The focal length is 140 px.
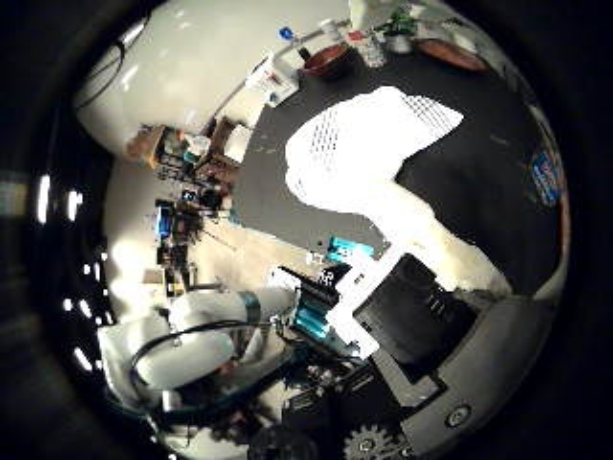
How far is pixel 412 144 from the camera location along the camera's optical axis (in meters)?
0.211

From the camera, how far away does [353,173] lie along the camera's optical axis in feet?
0.874

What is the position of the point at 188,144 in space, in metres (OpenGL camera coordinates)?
(-1.091, 0.767, -0.992)

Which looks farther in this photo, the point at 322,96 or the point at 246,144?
the point at 246,144

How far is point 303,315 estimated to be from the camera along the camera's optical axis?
1.311ft

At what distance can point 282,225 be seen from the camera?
15.98 inches

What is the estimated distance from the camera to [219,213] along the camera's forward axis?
2.624 metres

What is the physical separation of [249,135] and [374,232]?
4.196 feet

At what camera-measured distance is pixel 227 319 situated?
0.831 feet

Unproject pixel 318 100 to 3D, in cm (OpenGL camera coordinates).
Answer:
(4.6, 43.5, -39.7)

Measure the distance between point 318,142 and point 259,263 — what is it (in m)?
1.581

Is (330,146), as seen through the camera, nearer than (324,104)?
Yes

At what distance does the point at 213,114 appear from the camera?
1.021 m

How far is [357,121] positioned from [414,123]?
0.395 ft

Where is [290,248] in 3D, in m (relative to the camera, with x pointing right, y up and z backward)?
(-0.149, -0.206, -1.388)

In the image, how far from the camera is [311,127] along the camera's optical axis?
0.294 m

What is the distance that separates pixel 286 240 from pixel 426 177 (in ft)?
1.156

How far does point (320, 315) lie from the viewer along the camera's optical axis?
37.7 centimetres

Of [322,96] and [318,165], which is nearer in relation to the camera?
[318,165]

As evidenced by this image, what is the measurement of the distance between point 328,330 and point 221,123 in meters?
1.607

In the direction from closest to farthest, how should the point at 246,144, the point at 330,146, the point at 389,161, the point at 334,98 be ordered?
the point at 389,161, the point at 330,146, the point at 334,98, the point at 246,144

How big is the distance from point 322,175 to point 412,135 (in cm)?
20.6

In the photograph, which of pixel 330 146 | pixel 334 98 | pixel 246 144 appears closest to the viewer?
pixel 330 146
